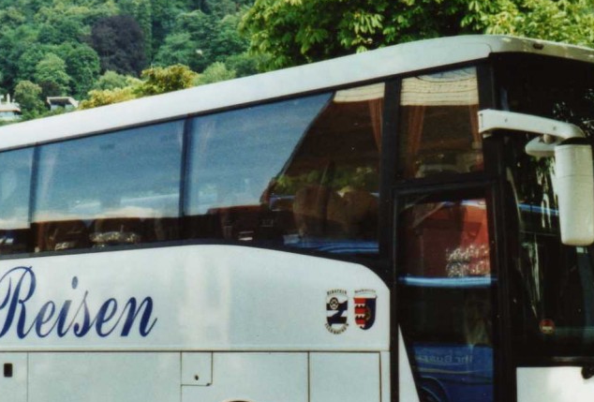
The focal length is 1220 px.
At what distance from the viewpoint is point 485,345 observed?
24.0 feet

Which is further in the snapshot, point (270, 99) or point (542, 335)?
point (270, 99)

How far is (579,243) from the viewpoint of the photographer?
6.76 metres

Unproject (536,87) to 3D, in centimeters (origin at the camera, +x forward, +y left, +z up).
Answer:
(769, -148, 70)

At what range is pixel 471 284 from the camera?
7428 mm

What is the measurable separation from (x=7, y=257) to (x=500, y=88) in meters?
5.43

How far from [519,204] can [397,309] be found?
3.43ft

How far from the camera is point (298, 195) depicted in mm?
8649

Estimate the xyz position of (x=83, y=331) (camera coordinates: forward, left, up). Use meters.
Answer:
(10.38, 1.82, -1.11)

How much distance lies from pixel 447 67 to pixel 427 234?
106 centimetres

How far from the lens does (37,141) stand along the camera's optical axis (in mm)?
11071

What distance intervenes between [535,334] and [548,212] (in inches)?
29.7

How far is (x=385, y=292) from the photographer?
789 cm

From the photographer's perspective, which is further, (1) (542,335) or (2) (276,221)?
(2) (276,221)

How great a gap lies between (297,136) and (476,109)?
161cm

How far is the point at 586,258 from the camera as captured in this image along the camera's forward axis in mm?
7408

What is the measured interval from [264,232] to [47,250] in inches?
109

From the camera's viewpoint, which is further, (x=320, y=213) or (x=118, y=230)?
(x=118, y=230)

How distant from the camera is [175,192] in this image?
9.61 meters

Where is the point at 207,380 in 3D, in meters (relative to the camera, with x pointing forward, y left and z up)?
(9.20, 0.68, -1.36)

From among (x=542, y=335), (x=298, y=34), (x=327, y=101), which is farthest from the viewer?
(x=298, y=34)

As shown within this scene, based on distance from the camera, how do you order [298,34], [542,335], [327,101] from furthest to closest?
[298,34]
[327,101]
[542,335]

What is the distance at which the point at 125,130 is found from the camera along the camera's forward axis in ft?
33.7
